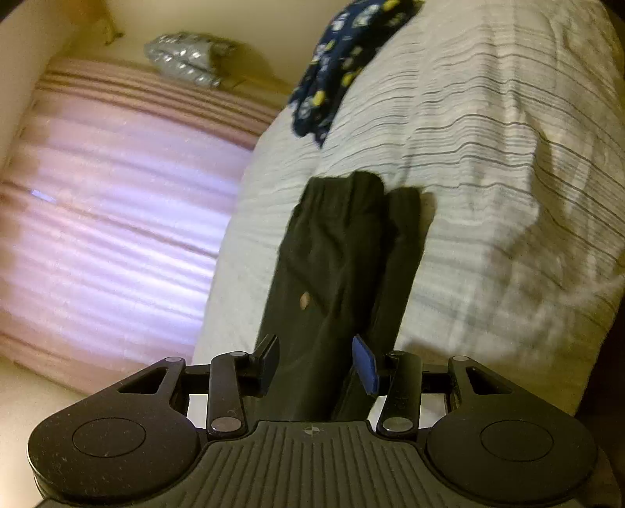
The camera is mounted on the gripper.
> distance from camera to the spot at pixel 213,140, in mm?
1831mm
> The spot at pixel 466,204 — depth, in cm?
15.6cm
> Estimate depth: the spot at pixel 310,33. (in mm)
1408mm
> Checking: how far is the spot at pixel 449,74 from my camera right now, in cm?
17.8cm
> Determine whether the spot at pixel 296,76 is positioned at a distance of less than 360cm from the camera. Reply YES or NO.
YES
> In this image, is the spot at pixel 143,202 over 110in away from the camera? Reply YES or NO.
NO
